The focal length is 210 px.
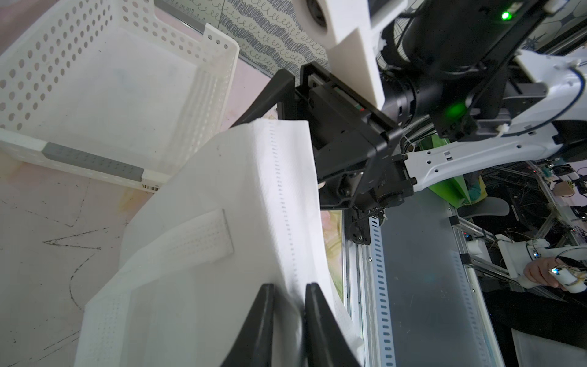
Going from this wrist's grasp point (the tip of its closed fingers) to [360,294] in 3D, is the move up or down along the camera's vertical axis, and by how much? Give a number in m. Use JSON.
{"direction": "down", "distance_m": 0.172}

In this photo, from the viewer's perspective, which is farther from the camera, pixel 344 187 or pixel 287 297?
pixel 344 187

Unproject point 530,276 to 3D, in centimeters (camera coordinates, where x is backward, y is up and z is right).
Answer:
(-72.6, -32.3, 85.1)

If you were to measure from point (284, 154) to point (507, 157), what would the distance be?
0.420 metres

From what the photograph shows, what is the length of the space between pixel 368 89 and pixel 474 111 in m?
0.125

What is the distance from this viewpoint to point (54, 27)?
0.810 ft

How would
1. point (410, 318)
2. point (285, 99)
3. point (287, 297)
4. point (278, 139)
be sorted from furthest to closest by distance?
point (410, 318)
point (285, 99)
point (278, 139)
point (287, 297)

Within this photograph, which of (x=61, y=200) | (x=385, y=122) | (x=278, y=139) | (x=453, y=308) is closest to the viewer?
(x=278, y=139)

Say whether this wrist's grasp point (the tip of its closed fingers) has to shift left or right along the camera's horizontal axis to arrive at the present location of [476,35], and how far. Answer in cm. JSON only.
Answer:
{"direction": "right", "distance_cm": 12.1}

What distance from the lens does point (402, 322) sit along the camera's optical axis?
17.62 inches

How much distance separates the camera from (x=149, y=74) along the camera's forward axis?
0.363 m

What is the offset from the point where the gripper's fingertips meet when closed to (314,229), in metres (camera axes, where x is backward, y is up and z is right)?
(-0.004, 0.028, 0.012)

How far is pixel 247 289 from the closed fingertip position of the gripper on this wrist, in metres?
0.020

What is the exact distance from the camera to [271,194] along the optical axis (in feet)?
0.307

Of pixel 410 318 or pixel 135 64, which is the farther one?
pixel 410 318

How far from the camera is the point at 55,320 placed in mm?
210

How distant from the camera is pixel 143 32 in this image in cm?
37.3

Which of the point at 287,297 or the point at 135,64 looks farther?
the point at 135,64

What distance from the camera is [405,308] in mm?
466

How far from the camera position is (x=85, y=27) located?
29.4 centimetres

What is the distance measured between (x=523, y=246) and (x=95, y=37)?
4.406ft

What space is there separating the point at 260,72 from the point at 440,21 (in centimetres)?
45.1

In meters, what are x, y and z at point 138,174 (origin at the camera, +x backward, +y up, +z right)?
(-0.224, 0.005, -0.164)

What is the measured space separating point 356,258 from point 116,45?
59.1cm

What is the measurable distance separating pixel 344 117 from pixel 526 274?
3.503ft

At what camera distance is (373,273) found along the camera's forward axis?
458mm

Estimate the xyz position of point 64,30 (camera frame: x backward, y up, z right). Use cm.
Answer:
(-26.1, 17.7, -28.7)
